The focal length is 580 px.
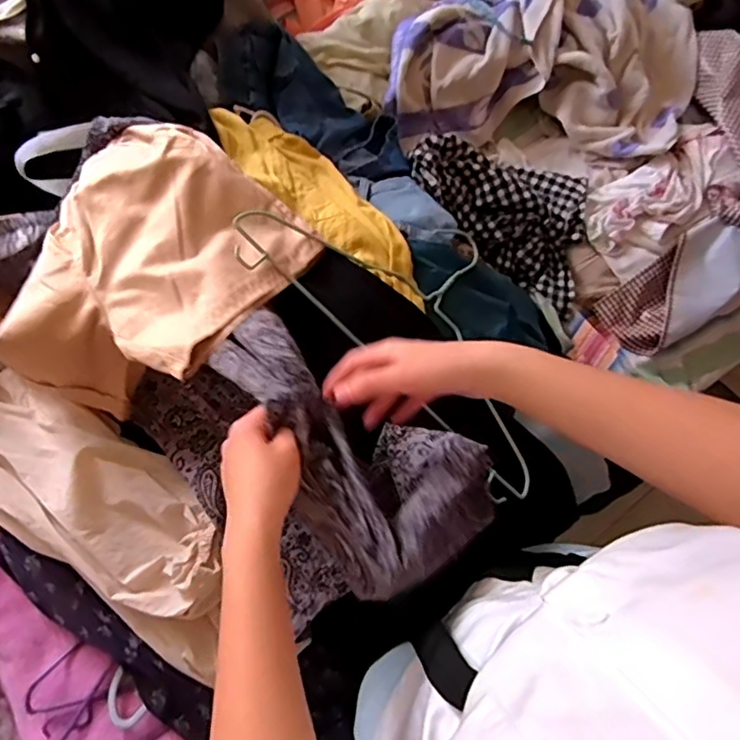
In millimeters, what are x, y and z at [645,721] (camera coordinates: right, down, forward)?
(99, 127, 225)

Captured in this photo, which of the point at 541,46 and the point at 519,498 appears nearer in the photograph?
the point at 519,498

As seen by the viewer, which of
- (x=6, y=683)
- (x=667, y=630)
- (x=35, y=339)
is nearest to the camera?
(x=667, y=630)

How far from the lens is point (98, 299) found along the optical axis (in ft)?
1.913

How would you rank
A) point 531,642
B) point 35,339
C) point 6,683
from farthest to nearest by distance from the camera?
point 6,683 > point 35,339 > point 531,642

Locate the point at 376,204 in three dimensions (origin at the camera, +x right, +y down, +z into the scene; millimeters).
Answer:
(5, -209, 718)

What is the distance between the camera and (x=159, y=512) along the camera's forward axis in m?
0.625

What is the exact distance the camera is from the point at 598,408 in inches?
16.30

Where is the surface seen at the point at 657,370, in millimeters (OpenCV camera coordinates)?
(427, -2, 911)

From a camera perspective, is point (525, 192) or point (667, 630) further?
point (525, 192)

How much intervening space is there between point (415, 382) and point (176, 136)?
41.6cm

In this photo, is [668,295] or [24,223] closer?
[24,223]

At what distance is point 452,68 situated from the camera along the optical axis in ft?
2.957

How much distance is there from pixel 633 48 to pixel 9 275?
98.5 cm

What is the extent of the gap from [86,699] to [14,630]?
119mm

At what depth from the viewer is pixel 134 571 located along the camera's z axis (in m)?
0.625

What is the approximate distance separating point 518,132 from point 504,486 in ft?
2.259

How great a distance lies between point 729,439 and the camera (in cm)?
38.3

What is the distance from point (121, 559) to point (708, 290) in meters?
0.887

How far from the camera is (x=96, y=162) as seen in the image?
64.6 centimetres

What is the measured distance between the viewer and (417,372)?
1.452 feet

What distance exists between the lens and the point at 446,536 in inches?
21.34

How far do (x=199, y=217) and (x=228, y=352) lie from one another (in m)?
0.178
